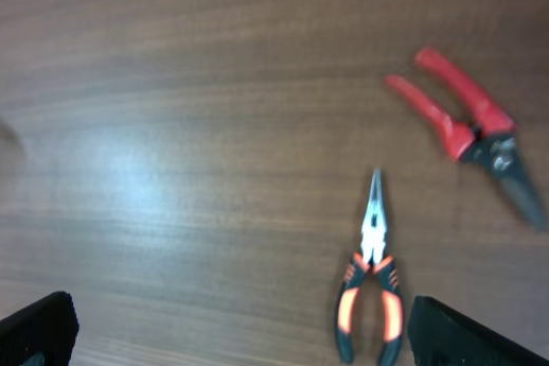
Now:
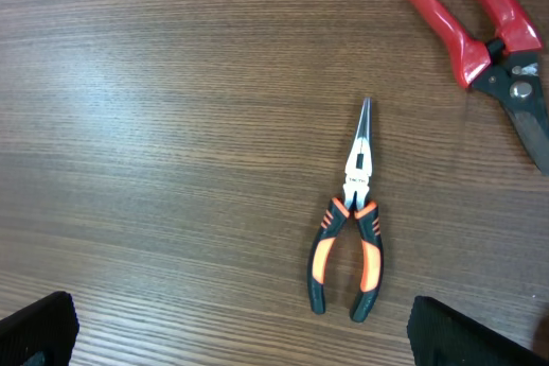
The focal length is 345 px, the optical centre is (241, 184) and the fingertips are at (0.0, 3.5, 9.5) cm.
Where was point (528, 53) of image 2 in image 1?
[504, 131]
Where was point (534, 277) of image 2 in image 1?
[548, 326]
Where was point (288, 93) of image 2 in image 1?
[311, 168]
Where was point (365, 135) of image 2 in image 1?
[377, 198]
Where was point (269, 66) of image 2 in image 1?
[294, 147]
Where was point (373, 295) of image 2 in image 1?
[397, 344]
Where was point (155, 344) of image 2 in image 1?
out of view
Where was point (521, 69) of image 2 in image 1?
[501, 143]
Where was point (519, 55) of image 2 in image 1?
[497, 133]
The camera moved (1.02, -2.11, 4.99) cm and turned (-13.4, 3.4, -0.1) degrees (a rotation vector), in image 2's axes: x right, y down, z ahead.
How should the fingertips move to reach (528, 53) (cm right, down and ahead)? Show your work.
Same point in image 1: (504, 131)
Lens distortion: small
Corrected for the turn = (504, 131) rotated by (13.4, -3.4, 0.1) degrees = (489, 49)
Disparity in x = 489 - 528 = -39 px
Pixels from centre = 489 - 241 = 248 px
Depth = (focal length * move right - pixels from centre * move ahead) / disparity = (345 * 1.02 - 248 * 4.99) / (-39) = (351.9 - 1237.52) / (-39) = -885.62 / (-39) = 22.7 cm
Right of the camera ~ 19.1 cm
Down from the camera ~ -8.8 cm
Offset = (right, down, depth) - fingertips = (19.1, -8.8, 22.7) - (0.0, 3.5, 9.5) = (19.1, -12.3, 13.2) cm
If I closed now, would that point be between the fingertips? no
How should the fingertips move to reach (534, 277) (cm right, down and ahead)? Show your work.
Same point in image 1: (548, 326)
Lens distortion: small
Corrected for the turn = (548, 326) rotated by (13.4, -3.4, 0.1) degrees = (496, 235)
Disparity in y = 235 - 277 = -42 px
Pixels from centre = 235 - 184 = 51 px
Depth = (focal length * move down - pixels from centre * move ahead) / disparity = (345 * (-2.11) - 51 * 4.99) / (-42) = (-727.95 - 254.49) / (-42) = -982.44 / (-42) = 23.4 cm
Right of the camera ~ 20.2 cm
Down from the camera ~ 6.4 cm
Offset = (right, down, depth) - fingertips = (20.2, 6.4, 23.4) - (0.0, 3.5, 9.5) = (20.2, 2.9, 13.9) cm
If I closed now, would that point be between the fingertips? no
